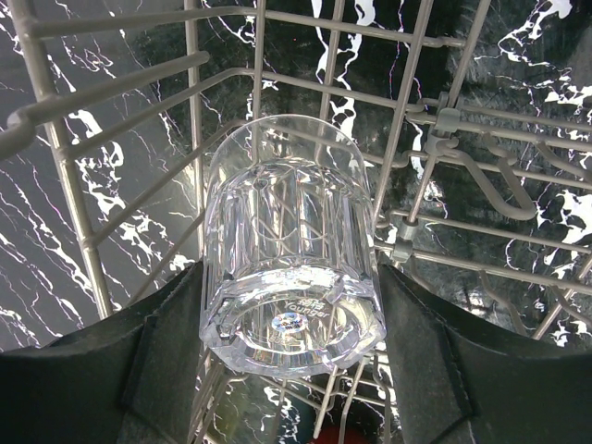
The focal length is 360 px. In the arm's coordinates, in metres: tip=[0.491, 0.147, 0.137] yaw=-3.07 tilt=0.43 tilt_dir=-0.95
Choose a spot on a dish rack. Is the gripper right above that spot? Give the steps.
Dish rack: at (445, 113)
Going straight down, the gripper lands at: (295, 273)
Error right in the image ≈ 0.059 m
Error up in the image ≈ 0.051 m
Image right, in the arm's axes = (cos(yaw), sin(yaw)) = (cos(-3.07), sin(-3.07)) = (-0.997, -0.072)
Image up, in the arm's axes = (-sin(yaw), cos(yaw)) = (0.072, -0.997)
Move = error right * image right + error up * image up = 0.059 * (-0.997, -0.072) + 0.051 * (0.072, -0.997) = (-0.055, -0.055) m
New position = tip + move = (0.491, 0.147) + (-0.055, -0.055) = (0.436, 0.092) m
Distance to move = sqrt((-0.055)^2 + (-0.055)^2) = 0.078 m
Lined up (within 0.02 m)? 0.078 >= 0.02, so no
